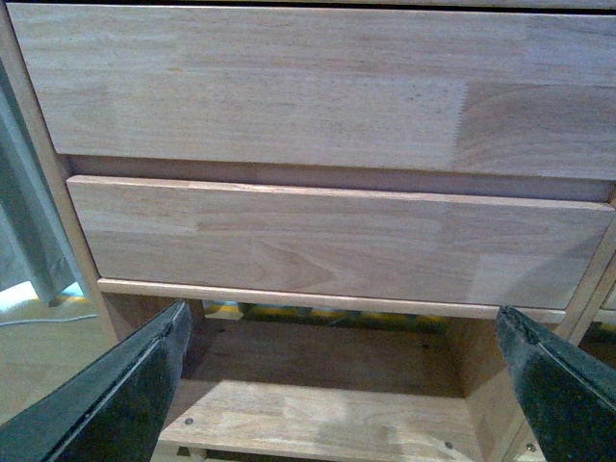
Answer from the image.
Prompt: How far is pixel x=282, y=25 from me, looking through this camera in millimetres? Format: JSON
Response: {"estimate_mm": 303}

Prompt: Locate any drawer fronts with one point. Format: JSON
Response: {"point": [318, 95]}

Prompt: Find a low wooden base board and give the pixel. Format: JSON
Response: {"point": [318, 423]}

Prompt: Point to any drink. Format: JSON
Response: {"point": null}

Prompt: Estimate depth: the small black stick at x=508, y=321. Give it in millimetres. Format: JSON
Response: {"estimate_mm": null}

